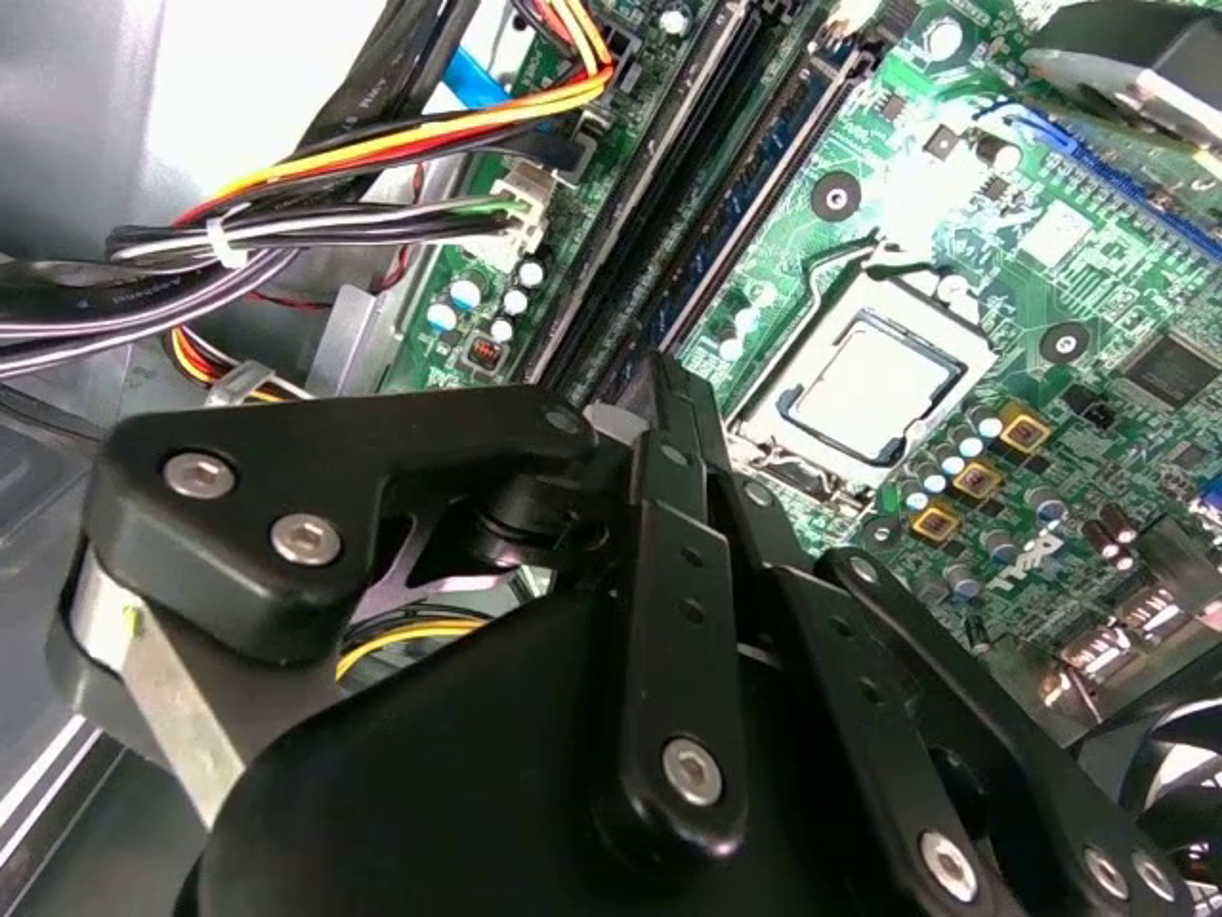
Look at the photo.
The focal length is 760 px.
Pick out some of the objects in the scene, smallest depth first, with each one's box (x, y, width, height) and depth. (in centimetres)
- power cable bundle: [0, 0, 613, 378]; 14.1 cm
- blue cable: [443, 48, 67, 61]; 14.1 cm
- blue cable: [978, 103, 244, 157]; 16.0 cm
- white power connector: [462, 160, 94, 111]; 17.1 cm
- power cable bundle: [166, 325, 145, 78]; 19.3 cm
- green motherboard: [682, 0, 540, 650]; 19.5 cm
- power cable bundle: [338, 602, 155, 76]; 22.3 cm

